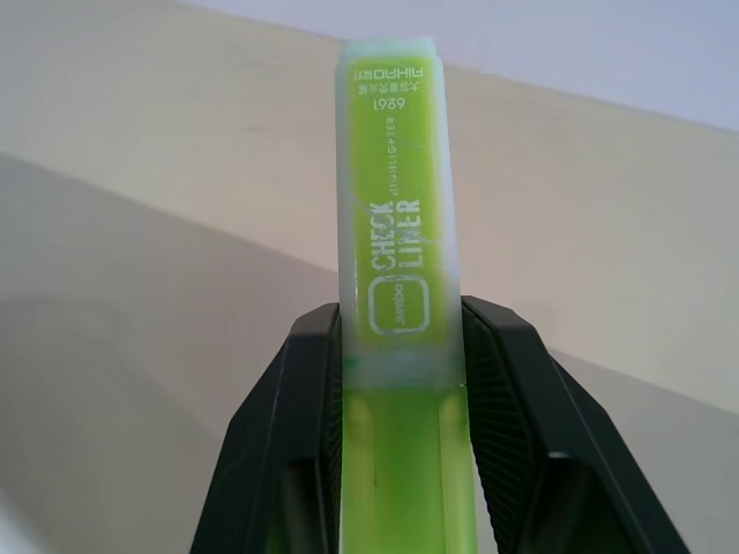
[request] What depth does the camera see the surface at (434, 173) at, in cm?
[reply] Around 9.6 centimetres
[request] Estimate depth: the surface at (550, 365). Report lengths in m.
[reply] Around 0.068 metres
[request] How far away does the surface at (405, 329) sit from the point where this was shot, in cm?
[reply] Around 8.7 centimetres
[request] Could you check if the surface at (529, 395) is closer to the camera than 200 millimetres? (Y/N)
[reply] Y
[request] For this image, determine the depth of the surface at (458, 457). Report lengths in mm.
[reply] Around 84 millimetres
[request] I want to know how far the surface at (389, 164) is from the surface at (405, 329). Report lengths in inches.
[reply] Around 1.4 inches
